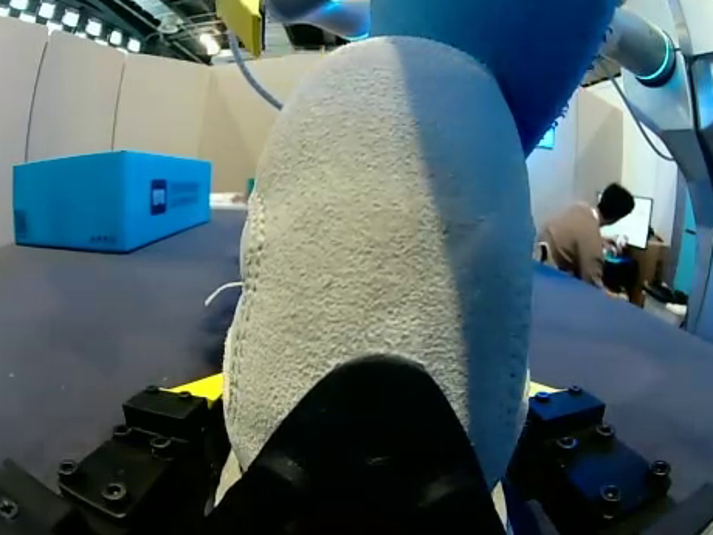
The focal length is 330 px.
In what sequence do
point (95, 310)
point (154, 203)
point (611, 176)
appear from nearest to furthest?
1. point (95, 310)
2. point (154, 203)
3. point (611, 176)

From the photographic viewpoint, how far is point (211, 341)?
0.20 meters

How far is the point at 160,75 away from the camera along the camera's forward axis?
6.309 ft

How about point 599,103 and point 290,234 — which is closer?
point 290,234

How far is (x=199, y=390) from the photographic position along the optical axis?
8.3cm

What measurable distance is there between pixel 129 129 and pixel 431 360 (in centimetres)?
274.8

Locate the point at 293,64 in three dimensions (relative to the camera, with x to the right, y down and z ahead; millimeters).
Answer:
(-501, -1563, 2158)

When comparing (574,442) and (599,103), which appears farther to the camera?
(599,103)

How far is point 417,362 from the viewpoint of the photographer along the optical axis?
57mm

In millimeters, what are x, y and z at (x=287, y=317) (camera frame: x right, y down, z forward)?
(-13, 10, 61)

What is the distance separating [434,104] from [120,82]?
275.1 cm

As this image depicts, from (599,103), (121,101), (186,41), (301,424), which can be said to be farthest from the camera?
(186,41)

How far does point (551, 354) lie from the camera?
199mm

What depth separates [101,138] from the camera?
172.9 cm

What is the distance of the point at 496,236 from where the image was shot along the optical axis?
2.35 inches

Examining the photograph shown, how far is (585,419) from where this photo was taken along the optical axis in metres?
0.06

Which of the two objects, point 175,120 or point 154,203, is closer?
point 154,203

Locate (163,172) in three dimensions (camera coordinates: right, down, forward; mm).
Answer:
(-320, -150, 457)

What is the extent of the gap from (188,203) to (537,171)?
2.24 metres

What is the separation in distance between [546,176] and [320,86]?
250.3 centimetres

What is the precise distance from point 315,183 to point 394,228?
1.8 centimetres

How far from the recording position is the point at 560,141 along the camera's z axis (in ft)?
6.58

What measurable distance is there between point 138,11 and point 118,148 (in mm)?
3935
